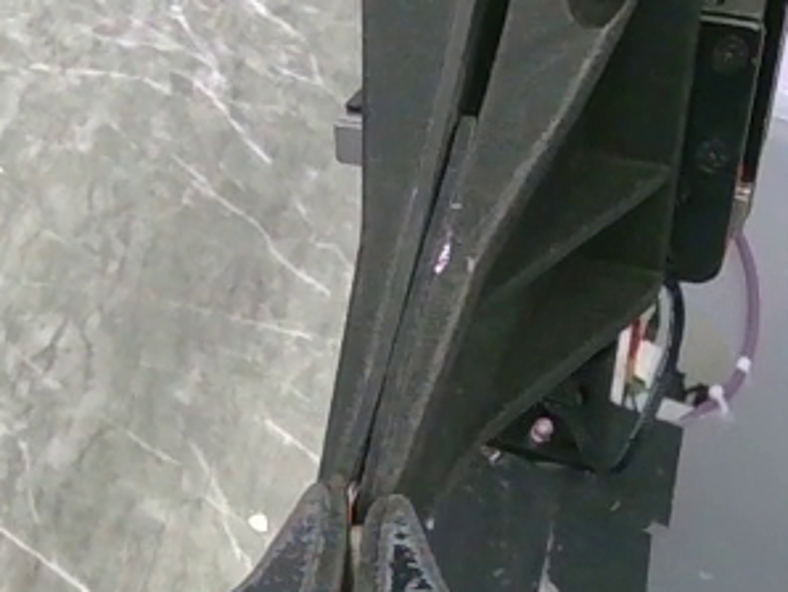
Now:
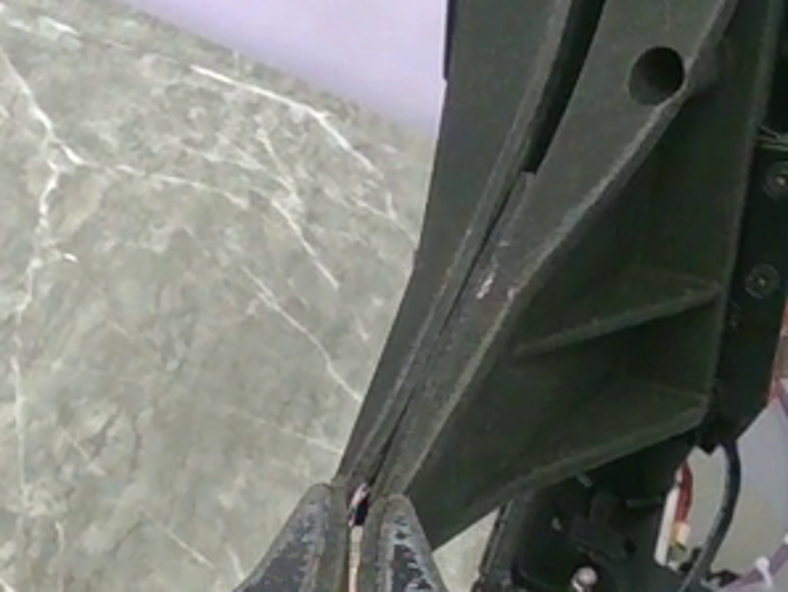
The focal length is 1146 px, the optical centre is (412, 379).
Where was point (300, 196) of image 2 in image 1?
[222, 73]
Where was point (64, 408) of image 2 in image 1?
[11, 325]
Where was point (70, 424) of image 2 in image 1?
[19, 340]
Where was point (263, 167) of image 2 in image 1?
[180, 46]
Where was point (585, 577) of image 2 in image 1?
[543, 427]
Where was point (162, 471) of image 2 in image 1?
[117, 376]
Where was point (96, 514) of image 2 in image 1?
[57, 426]
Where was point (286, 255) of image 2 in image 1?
[215, 136]
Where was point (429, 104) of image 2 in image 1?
out of view
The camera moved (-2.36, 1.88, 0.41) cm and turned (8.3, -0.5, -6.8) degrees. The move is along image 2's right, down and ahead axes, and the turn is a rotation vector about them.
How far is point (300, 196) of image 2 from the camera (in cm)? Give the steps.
Same point in image 1: (222, 73)
Lens distortion: small
With the camera's turn undone = (222, 73) rotated by (-8.3, 0.5, 6.8) degrees = (264, 226)
Parallax in x = 264 - 300 = -36 px
Pixels from centre = 264 - 412 = -148 px
Depth = (focal length * move right - pixels from centre * move ahead) / parallax = (1146 * (-2.36) - (-148) * 0.41) / (-36) = (-2704.56 - (-60.68)) / (-36) = -2643.88 / (-36) = 73.4 cm
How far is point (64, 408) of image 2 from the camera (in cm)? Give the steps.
Same point in image 1: (11, 325)
Lens distortion: small
With the camera's turn undone = (11, 325) rotated by (-8.3, 0.5, 6.8) degrees = (21, 444)
Parallax in x = 21 - 64 = -43 px
Pixels from centre = 21 - 412 = -391 px
Depth = (focal length * move right - pixels from centre * move ahead) / parallax = (1146 * (-2.36) - (-391) * 0.41) / (-43) = (-2704.56 - (-160.31)) / (-43) = -2544.25 / (-43) = 59.2 cm
